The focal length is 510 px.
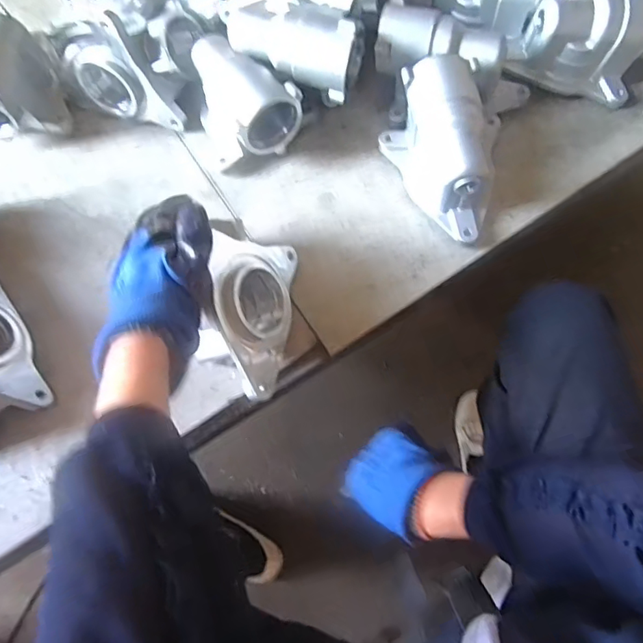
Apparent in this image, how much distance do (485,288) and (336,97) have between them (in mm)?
543

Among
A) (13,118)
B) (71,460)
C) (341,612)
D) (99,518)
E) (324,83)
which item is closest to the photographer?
(99,518)

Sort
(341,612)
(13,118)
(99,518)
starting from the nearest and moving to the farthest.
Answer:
(99,518) → (13,118) → (341,612)

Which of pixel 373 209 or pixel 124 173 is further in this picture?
pixel 124 173

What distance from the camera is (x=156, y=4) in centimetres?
56.6

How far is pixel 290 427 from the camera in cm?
93.8

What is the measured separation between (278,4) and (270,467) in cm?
71.5

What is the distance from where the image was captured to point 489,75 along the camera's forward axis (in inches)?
20.84

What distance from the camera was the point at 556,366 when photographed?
1.636 feet

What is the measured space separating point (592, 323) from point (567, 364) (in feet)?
0.158

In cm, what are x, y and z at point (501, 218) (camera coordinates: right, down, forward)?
(20.1, -11.5, 55.0)

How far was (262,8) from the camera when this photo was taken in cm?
52.8

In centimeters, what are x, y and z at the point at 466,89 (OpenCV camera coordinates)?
(14.9, -23.7, 50.1)

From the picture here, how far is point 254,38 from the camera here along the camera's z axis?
21.04 inches

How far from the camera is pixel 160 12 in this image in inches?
22.18

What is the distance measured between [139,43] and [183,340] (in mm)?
366

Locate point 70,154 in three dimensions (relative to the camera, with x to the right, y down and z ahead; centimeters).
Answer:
(-30.5, -20.5, 63.9)

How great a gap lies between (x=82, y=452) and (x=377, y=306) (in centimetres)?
30.7

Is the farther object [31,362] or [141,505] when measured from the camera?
[31,362]

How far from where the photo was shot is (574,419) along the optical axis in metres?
0.482

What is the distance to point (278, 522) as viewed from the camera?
895 mm

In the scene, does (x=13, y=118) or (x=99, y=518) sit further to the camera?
(x=13, y=118)

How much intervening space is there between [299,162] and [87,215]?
25.2 centimetres
